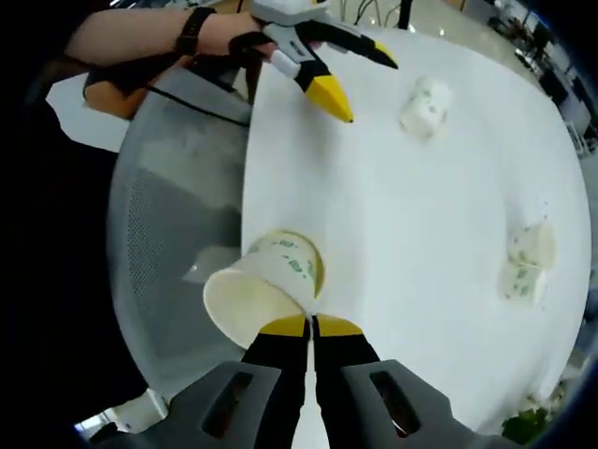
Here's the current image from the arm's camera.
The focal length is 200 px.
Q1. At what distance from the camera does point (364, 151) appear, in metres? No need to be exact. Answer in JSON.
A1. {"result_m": 0.25}

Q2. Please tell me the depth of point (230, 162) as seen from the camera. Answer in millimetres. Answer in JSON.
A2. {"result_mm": 272}

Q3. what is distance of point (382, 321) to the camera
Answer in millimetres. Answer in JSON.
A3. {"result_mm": 221}

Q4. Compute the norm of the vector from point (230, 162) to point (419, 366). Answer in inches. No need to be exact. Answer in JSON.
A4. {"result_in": 16}

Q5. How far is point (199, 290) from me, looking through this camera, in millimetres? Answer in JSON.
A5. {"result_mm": 224}

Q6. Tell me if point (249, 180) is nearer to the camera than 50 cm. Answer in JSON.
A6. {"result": true}

